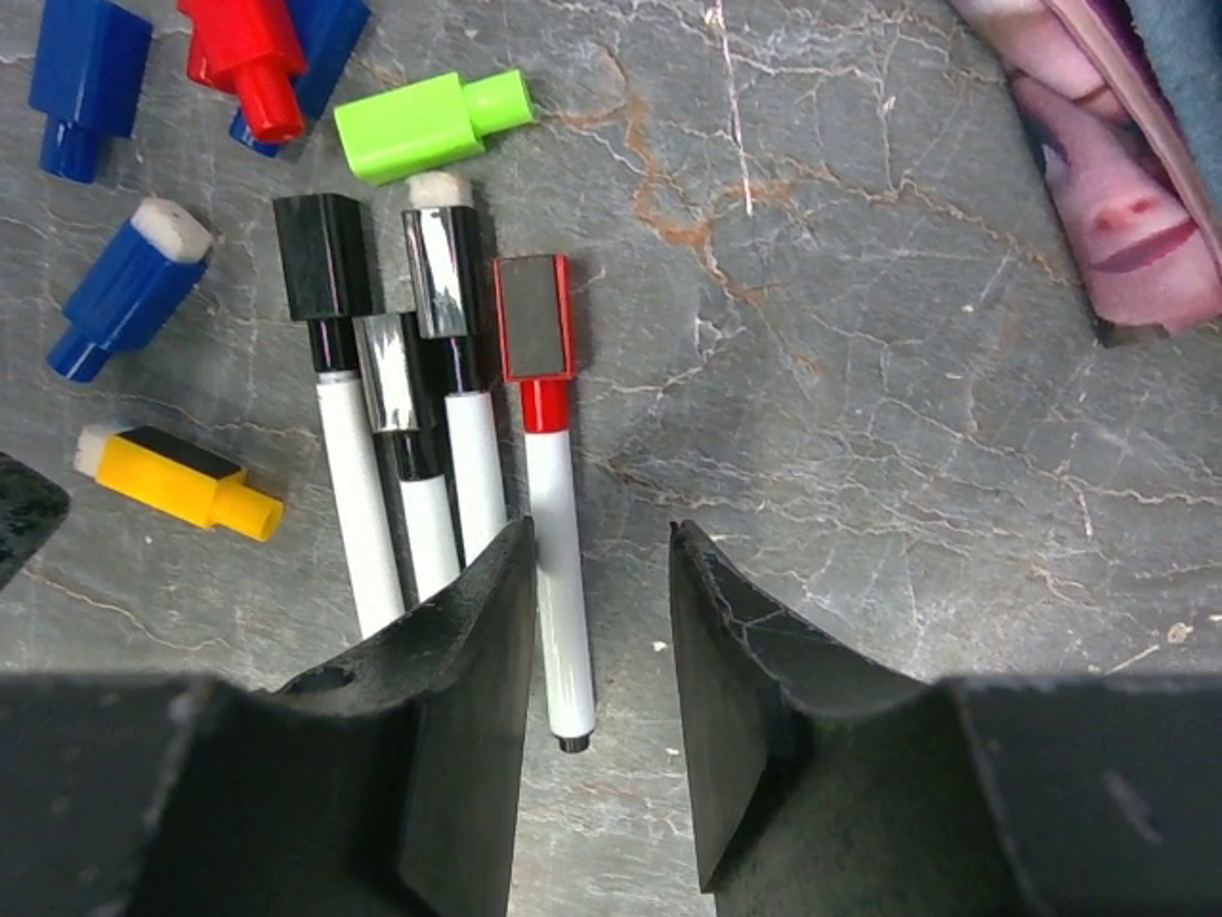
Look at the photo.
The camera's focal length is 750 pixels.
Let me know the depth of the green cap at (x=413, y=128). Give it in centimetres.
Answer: 13 centimetres
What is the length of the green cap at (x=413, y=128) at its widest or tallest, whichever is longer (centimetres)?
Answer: 3 centimetres
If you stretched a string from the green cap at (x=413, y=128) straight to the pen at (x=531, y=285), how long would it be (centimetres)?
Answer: 3 centimetres
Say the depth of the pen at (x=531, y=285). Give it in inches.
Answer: 5 inches
